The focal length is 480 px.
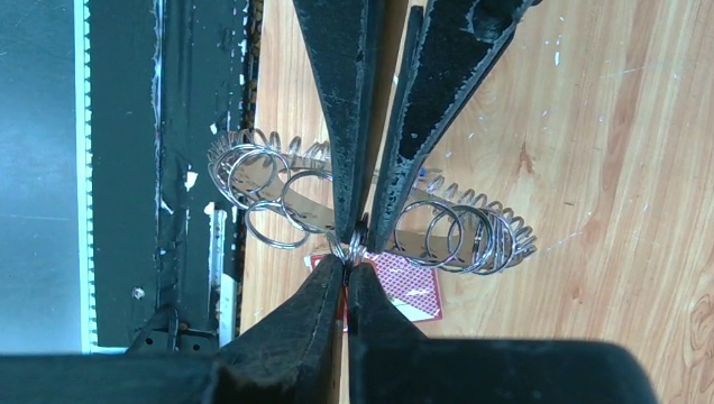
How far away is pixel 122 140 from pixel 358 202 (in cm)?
30.7

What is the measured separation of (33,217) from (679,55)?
0.504 m

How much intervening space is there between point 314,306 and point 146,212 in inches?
12.55

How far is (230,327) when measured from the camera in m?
0.399

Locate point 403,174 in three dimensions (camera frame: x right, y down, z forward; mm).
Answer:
(11, -7, 115)

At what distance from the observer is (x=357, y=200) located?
0.127m

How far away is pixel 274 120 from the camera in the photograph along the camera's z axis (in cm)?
36.2

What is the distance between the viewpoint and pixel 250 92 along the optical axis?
1.191 feet

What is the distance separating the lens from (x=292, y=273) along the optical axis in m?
0.384

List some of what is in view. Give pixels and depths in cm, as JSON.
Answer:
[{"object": "maroon card", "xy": [406, 285], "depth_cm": 35.7}]

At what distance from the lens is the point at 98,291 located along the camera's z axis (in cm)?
39.8

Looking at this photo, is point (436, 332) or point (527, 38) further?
point (436, 332)

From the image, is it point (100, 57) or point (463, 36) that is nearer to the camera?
point (463, 36)

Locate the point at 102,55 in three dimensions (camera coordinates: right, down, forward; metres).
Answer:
(-0.189, -0.109, 0.361)

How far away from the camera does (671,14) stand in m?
0.325

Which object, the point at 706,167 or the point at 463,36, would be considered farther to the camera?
the point at 706,167

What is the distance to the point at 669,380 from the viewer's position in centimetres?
37.5

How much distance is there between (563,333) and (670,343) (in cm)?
8.4
